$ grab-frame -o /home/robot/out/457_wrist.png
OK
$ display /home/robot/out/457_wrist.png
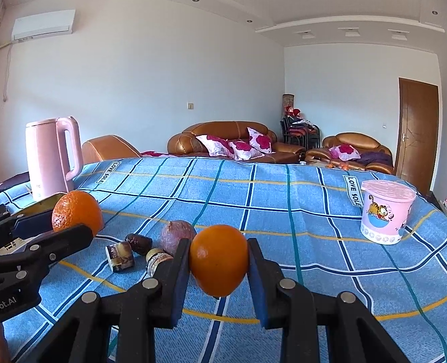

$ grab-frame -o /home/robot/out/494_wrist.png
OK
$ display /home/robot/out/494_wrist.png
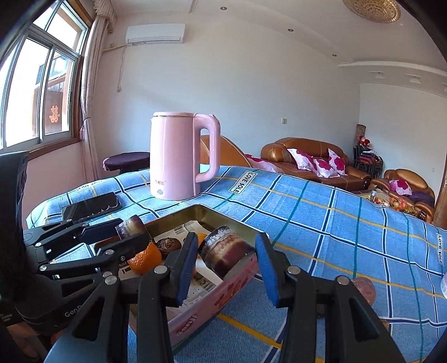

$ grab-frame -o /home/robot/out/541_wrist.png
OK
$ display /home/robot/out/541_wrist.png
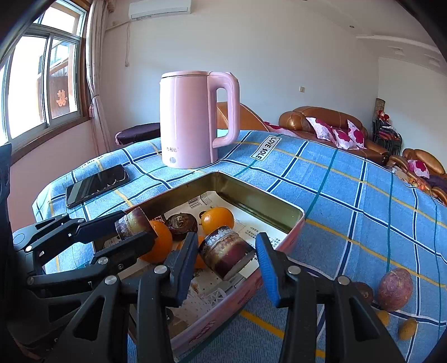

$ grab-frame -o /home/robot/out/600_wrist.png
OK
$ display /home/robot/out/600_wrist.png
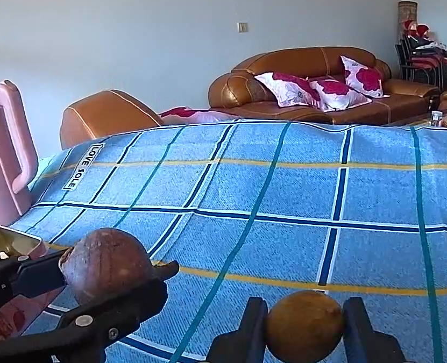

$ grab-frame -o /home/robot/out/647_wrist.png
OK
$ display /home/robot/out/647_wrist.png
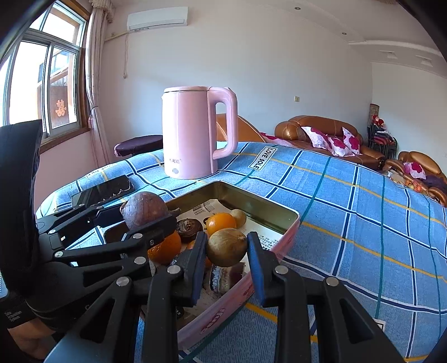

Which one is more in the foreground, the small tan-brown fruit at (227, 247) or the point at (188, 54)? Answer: small tan-brown fruit at (227, 247)
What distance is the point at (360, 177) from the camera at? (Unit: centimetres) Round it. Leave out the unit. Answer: 30
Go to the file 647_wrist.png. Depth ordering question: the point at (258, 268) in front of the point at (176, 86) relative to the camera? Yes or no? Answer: Yes.
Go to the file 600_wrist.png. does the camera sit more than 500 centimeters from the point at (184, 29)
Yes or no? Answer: No.
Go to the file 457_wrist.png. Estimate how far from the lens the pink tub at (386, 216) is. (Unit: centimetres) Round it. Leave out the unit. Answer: 24
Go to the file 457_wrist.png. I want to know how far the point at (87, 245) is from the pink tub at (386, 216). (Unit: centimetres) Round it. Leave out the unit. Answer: 36
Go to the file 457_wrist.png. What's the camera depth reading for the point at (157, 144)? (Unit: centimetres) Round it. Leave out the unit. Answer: 262
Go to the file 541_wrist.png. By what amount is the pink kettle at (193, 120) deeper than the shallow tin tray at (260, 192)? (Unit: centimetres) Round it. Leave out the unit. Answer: 11
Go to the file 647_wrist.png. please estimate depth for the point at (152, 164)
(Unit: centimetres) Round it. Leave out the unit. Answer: 44
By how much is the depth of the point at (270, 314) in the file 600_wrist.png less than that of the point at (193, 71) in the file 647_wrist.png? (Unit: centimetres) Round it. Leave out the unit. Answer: 168
